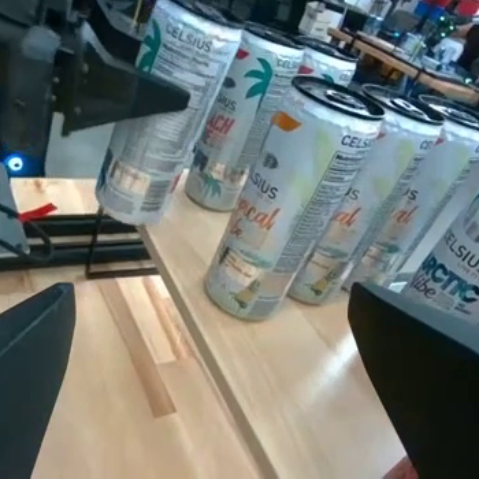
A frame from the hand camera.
wrist image vertical delta from the tool axis to the white can @ x=407, y=138 = Up: 14mm
the white can @ x=407, y=138 axial distance ahead of gripper = 167mm
